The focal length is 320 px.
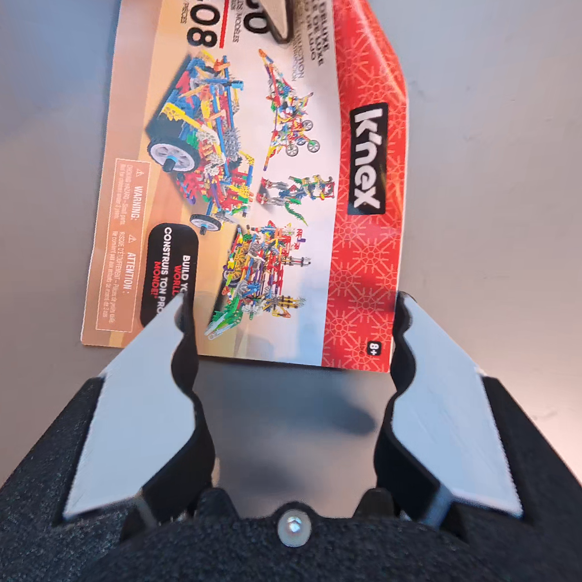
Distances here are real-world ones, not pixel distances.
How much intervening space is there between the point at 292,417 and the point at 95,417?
3.55 inches

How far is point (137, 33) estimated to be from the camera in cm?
17.3

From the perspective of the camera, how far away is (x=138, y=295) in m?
0.15

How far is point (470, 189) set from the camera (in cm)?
15.8

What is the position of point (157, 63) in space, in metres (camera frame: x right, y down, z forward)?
(-0.064, -0.110, 0.171)

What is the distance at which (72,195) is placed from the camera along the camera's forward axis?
0.16 meters

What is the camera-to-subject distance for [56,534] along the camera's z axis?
0.05 m

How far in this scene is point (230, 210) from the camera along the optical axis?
15.9 centimetres

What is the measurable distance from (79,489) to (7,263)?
5.79 inches

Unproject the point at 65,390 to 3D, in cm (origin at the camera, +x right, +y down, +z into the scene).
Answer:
(-10.6, 4.9, 14.8)

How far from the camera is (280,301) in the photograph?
15.2cm

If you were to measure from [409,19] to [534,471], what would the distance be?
0.20m

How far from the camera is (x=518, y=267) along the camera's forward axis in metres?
0.15

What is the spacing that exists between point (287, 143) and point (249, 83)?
0.04 metres

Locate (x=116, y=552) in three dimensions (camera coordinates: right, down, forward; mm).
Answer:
(-27, 41, 45)

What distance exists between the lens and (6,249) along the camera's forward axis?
0.16 m
